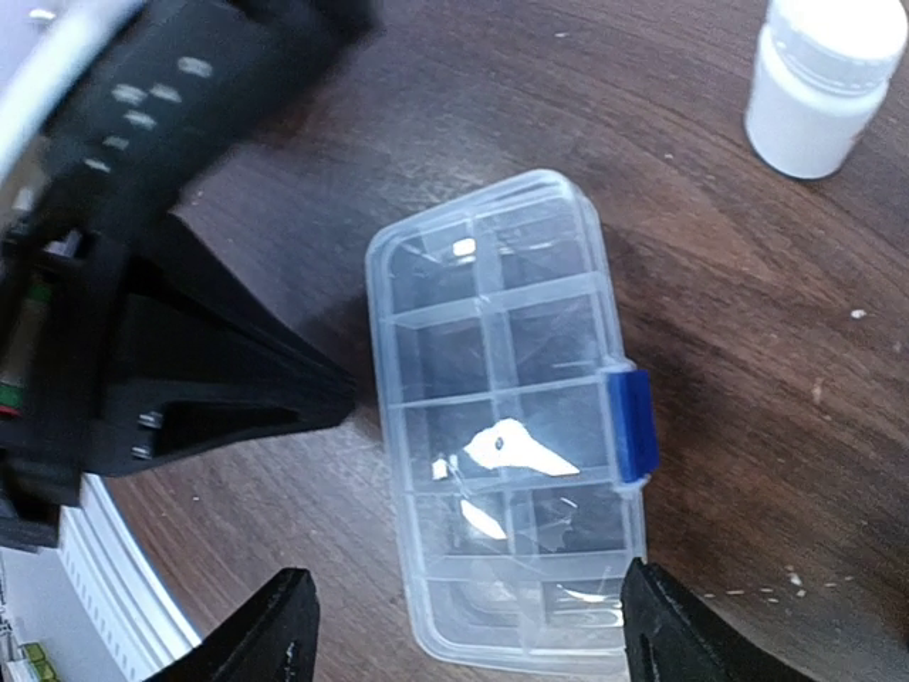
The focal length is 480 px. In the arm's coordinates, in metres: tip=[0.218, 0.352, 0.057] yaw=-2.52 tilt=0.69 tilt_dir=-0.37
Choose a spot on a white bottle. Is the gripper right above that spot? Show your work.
White bottle: at (828, 53)
Where the gripper would land: (526, 547)
Offset right in the image ~ 0.082 m
Offset up in the image ~ 0.101 m
Image right, in the arm's axes = (cos(yaw), sin(yaw)) = (cos(-2.52), sin(-2.52)) = (-0.813, -0.582)
Image up, in the arm's axes = (-sin(yaw), cos(yaw)) = (0.582, -0.813)
Move = offset right * image right + offset up * image up = 0.082 * (-0.813, -0.582) + 0.101 * (0.582, -0.813) = (-0.008, -0.130) m
Goal = tip + move = (0.218, 0.352) + (-0.008, -0.130) = (0.210, 0.222) m
Length of the move = sqrt((-0.008)**2 + (-0.130)**2) = 0.130 m
Lined up (within 0.02 m)? 0.130 >= 0.02, so no
